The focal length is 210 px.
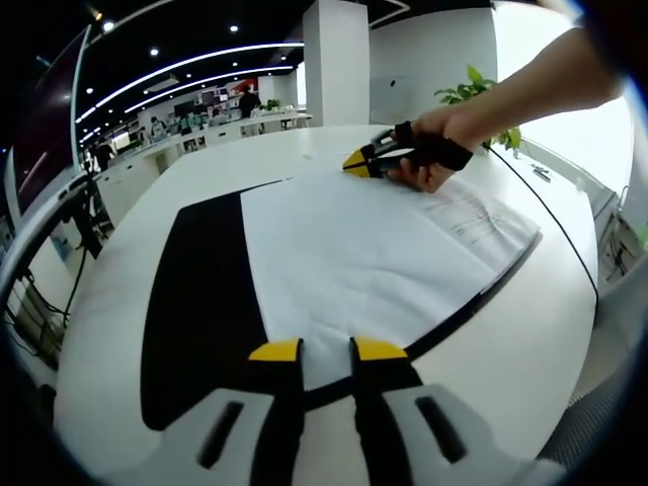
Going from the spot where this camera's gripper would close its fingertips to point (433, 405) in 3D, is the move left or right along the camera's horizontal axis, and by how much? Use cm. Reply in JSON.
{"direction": "right", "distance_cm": 3.1}

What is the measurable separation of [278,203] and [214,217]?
0.303 ft

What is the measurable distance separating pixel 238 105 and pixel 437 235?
4.62 m

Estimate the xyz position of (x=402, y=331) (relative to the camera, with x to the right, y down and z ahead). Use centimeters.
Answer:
(4.9, 5.8, 12.4)

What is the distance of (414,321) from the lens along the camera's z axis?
0.13m

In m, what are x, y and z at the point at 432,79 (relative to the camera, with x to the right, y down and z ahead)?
(1.414, -2.164, 1.938)

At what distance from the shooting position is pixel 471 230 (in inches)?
7.63

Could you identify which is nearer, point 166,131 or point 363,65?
point 363,65

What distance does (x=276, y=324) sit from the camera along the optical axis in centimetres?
13.4

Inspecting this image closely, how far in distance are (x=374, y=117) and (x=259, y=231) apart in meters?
3.78

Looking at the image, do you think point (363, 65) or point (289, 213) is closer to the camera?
point (289, 213)

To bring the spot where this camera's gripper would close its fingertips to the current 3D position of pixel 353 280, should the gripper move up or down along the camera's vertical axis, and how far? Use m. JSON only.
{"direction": "up", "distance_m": 0.029}

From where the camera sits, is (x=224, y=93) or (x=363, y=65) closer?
(x=363, y=65)

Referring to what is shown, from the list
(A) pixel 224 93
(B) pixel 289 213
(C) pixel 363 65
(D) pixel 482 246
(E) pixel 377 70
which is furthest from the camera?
(A) pixel 224 93

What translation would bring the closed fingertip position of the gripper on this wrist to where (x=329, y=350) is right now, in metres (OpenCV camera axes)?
(-0.001, 0.007, 0.002)

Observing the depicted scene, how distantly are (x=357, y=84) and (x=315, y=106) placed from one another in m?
0.68

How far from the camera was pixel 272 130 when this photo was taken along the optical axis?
419.6cm

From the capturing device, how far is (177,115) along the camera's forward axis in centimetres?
358.9

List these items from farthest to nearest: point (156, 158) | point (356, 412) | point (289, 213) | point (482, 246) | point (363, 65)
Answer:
point (363, 65) > point (156, 158) > point (289, 213) > point (482, 246) > point (356, 412)

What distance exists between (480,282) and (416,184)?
0.17m

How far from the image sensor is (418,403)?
5.1 cm

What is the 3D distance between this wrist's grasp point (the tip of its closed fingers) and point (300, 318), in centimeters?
3.1

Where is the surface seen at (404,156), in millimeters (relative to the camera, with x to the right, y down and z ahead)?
(109, -120, 267)

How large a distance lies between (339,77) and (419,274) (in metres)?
2.97

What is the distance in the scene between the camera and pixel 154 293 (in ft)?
0.50

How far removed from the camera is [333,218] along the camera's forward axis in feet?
0.76

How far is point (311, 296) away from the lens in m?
0.15
